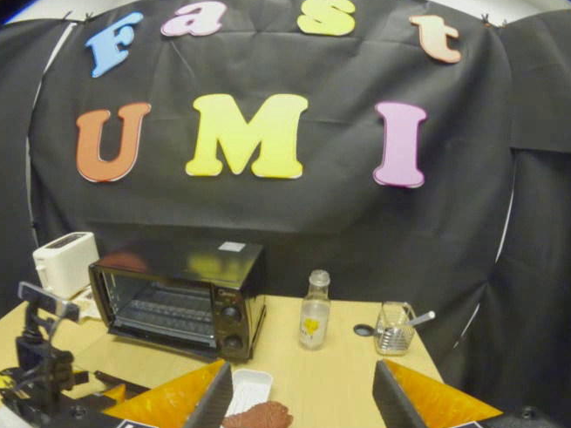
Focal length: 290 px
ok so the spot at (x=309, y=364) and the spot at (x=141, y=114), which one is further away from the camera in this shot
[1] the spot at (x=141, y=114)
[2] the spot at (x=309, y=364)
[1]
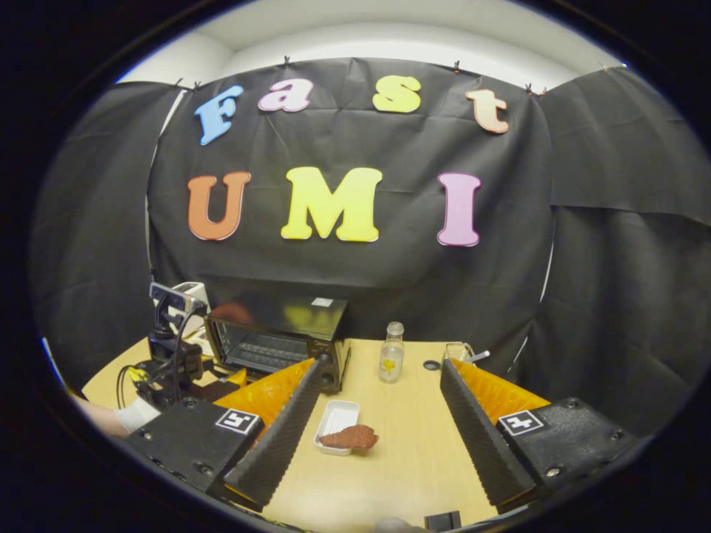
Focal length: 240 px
ok so the spot at (x=441, y=235) and the spot at (x=406, y=409), which one is further away from the camera in this shot
[1] the spot at (x=406, y=409)
[2] the spot at (x=441, y=235)
[2]
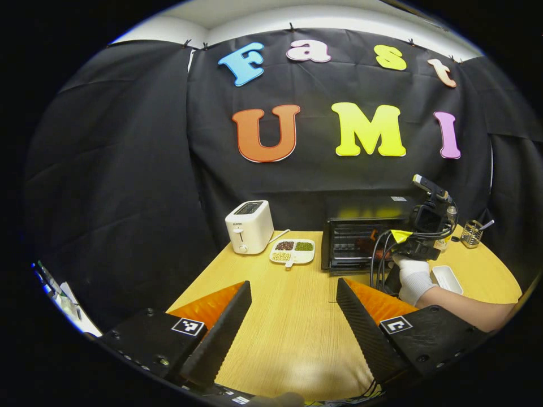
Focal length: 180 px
ok so the spot at (x=206, y=151) and the spot at (x=412, y=157), which one is further away from the camera in this shot
[1] the spot at (x=206, y=151)
[2] the spot at (x=412, y=157)
[1]
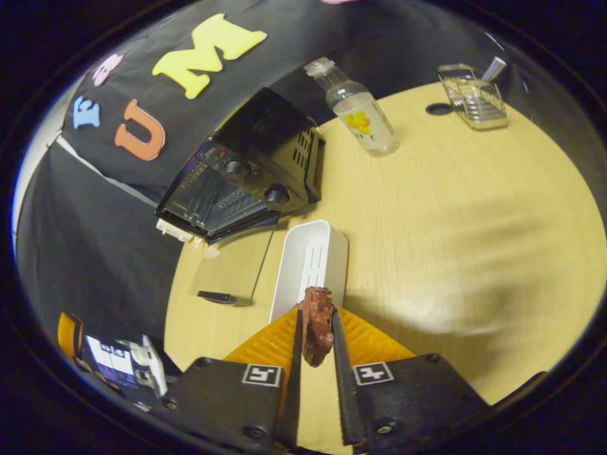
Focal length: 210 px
ok so the spot at (x=433, y=168) and the spot at (x=186, y=213), which one is further away from the camera in this shot
[1] the spot at (x=186, y=213)
[2] the spot at (x=433, y=168)
[1]
